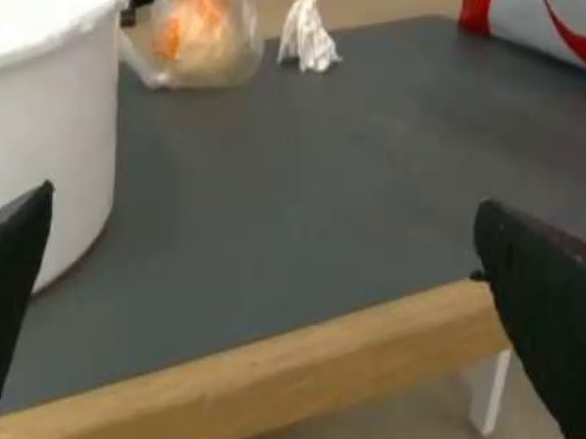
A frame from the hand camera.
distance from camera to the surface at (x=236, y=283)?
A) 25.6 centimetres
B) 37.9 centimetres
A
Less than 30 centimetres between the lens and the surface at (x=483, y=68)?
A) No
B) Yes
A
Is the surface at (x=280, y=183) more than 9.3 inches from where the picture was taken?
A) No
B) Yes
B
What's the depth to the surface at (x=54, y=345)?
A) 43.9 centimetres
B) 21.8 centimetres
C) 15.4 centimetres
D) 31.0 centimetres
B
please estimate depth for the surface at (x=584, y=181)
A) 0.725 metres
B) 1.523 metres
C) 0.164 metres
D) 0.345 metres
D
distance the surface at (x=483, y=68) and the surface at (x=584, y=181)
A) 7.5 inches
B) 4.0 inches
A
